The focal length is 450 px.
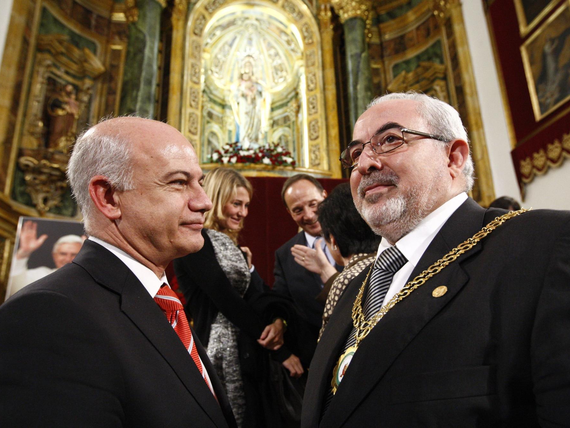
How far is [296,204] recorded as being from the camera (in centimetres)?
283

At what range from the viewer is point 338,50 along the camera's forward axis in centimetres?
1074

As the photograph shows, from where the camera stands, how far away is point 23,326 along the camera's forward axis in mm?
838

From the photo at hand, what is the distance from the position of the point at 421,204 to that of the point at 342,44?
34.3ft

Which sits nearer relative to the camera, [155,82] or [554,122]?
[554,122]

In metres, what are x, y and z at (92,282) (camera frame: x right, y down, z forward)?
(-0.45, 0.16, 1.05)

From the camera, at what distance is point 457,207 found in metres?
1.19

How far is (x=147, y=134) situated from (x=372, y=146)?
65cm

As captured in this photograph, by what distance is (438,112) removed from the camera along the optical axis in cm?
135

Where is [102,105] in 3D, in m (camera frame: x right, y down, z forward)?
(-3.63, -2.15, 9.02)

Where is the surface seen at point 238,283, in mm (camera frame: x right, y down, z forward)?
(-226, 340, 2200)

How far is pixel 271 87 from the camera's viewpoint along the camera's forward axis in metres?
11.6

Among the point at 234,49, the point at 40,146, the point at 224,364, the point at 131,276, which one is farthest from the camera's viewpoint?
the point at 234,49

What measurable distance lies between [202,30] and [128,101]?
282cm

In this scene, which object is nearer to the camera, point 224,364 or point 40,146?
point 224,364

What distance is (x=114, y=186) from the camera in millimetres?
1199

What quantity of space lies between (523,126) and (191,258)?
6.27 metres

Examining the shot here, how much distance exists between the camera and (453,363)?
2.86 feet

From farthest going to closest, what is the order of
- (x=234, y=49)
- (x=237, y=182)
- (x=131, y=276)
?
(x=234, y=49), (x=237, y=182), (x=131, y=276)

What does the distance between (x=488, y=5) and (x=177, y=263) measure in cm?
779

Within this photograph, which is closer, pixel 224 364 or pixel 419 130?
pixel 419 130

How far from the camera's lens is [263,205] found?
5148mm

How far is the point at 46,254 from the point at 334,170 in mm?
5625
